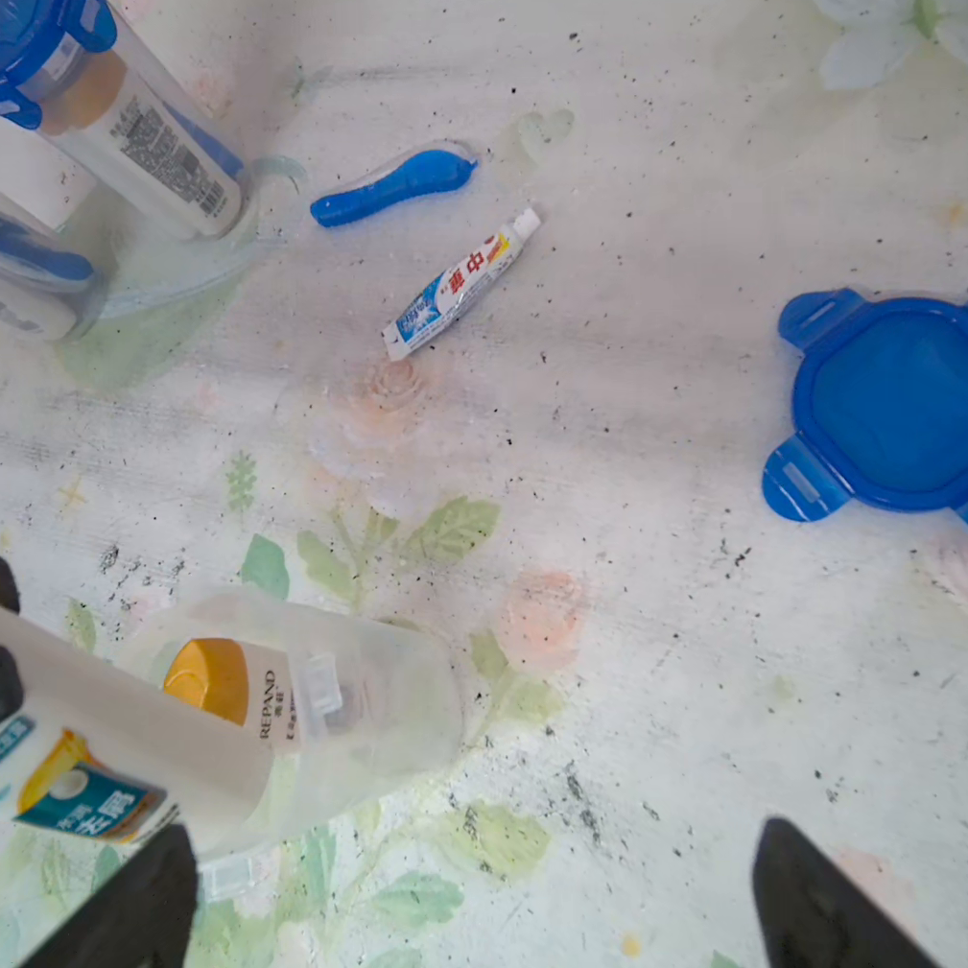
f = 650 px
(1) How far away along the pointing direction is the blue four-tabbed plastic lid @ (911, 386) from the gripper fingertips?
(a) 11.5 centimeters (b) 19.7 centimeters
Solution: b
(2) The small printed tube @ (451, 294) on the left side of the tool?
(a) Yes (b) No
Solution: a
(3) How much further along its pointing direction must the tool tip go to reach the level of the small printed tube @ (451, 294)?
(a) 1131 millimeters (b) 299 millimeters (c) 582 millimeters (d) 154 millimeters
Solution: b
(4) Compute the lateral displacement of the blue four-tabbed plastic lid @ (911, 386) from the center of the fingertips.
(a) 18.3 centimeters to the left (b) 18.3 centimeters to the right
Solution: b
